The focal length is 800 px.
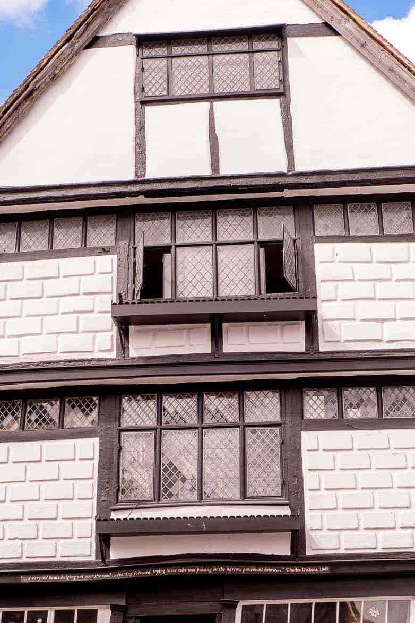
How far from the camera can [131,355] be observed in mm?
11121

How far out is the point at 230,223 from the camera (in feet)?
39.0

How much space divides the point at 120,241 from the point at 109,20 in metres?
3.63

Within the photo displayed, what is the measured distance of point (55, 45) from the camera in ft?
41.4

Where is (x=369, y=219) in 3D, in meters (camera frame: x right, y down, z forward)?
(2.35, -1.33, 11.78)

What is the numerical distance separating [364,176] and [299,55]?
7.58 ft

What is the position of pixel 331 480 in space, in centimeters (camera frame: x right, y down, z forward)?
(166, 226, 1047)

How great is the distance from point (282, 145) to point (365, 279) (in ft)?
7.88

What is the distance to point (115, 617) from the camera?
33.5 feet

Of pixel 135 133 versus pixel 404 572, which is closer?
pixel 404 572

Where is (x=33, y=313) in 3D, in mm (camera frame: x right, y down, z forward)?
(-2499, 35, 11507)

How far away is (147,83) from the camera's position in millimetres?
12636

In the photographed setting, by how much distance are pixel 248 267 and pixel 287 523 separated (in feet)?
12.2

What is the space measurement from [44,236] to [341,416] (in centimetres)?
511

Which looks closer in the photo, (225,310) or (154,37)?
(225,310)

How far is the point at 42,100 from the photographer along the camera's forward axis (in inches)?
494

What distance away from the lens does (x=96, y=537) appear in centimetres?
1039

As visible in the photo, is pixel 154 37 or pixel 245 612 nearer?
pixel 245 612

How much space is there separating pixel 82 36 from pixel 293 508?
7.81 metres

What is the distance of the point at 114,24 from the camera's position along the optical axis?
12935 millimetres

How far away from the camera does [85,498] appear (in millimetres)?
10648
